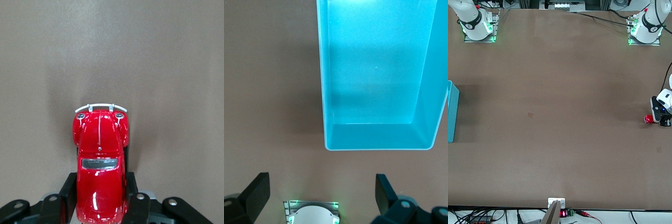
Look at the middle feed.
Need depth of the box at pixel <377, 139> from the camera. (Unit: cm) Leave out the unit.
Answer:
43.1
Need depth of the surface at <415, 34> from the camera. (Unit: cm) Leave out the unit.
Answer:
38.8
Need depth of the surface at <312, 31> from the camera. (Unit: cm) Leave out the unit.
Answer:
38.8
